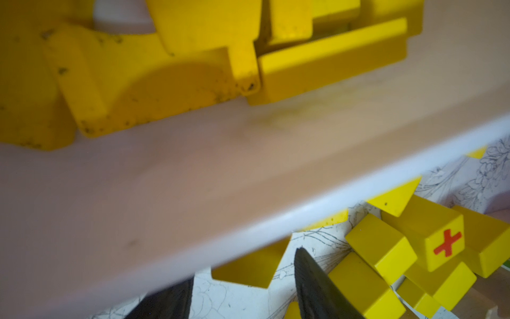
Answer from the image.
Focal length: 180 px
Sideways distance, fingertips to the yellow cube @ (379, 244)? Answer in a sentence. I need to move sideways to line up with the yellow cube @ (379, 244), and the move is 8.1 cm to the right.
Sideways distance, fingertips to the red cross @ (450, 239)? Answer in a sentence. I need to move sideways to line up with the red cross @ (450, 239), and the move is 12.3 cm to the right.
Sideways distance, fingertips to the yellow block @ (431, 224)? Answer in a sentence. I need to move sideways to line up with the yellow block @ (431, 224), and the move is 11.0 cm to the right.
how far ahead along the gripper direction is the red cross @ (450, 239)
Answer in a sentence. Measured along the approach axis, the fingertips are short of the red cross @ (450, 239) by 1.2 cm.
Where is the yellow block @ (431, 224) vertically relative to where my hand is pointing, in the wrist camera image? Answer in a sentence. The gripper's vertical error to the yellow block @ (431, 224), expressed in its own frame, is 0.7 cm up.
